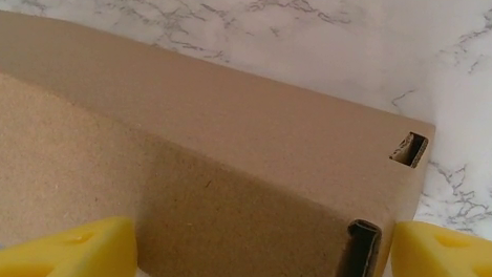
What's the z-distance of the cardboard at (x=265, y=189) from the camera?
8.0 cm

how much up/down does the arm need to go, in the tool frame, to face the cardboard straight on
up: 1.9 cm

